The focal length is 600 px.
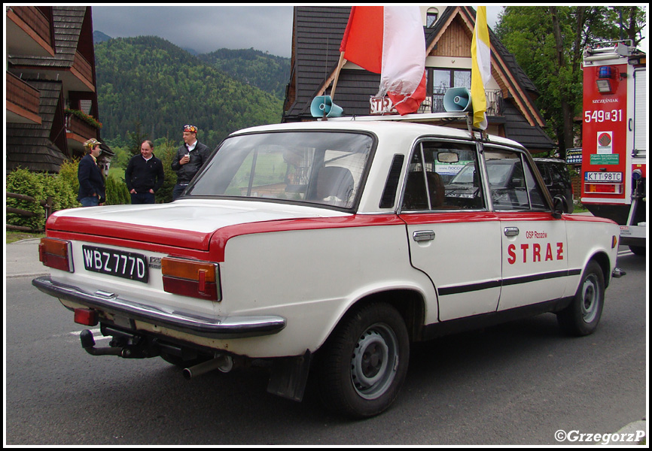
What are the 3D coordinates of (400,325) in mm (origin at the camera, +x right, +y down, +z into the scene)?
(469, 624, 3736)

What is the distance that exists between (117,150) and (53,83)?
1503 inches

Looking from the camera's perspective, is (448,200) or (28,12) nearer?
(448,200)

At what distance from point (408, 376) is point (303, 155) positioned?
183cm

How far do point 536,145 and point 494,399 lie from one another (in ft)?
77.4

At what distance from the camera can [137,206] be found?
4.18 m

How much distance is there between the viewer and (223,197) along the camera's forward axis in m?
4.20

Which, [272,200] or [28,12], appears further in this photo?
[28,12]

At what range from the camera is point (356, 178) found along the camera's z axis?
3721 millimetres

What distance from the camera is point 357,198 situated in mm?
3639

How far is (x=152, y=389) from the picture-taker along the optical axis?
13.4 feet

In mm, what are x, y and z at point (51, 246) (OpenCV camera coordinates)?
(-1741, 136, 3789)

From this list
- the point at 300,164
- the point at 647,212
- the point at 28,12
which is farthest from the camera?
the point at 28,12

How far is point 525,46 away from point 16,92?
30159 millimetres

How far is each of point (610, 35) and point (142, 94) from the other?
194ft

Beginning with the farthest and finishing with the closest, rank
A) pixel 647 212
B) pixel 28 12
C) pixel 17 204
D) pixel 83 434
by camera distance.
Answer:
pixel 28 12 → pixel 17 204 → pixel 647 212 → pixel 83 434

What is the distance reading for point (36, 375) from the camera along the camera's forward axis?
435 centimetres

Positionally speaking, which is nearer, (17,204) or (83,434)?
(83,434)

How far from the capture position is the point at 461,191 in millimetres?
4371

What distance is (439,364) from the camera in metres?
4.81

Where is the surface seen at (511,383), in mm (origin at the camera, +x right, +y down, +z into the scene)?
(1364, 1165, 4391)

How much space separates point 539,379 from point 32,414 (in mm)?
3498

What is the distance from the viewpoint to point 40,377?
4.30m
